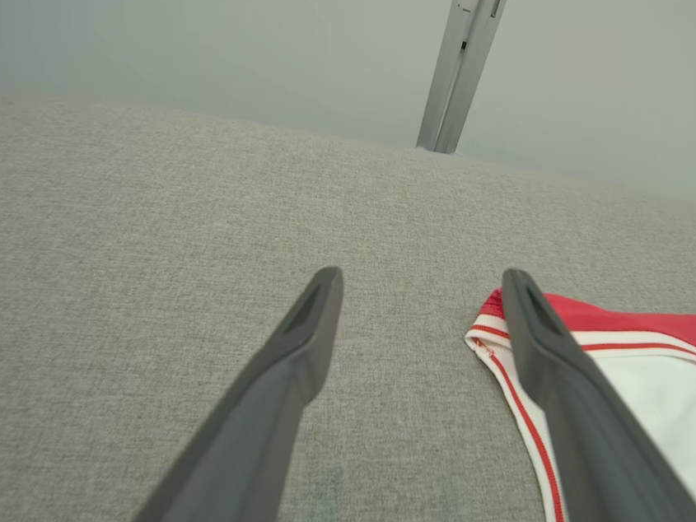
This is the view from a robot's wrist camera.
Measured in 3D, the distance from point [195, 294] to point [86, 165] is 15.2 centimeters.
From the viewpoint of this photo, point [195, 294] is 21.7 centimeters away.
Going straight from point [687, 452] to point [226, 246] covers 26.1 centimeters.
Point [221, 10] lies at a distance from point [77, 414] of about 60.0 centimeters.
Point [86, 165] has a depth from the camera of 29.5 centimeters.
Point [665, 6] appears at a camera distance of 53.9 centimeters.
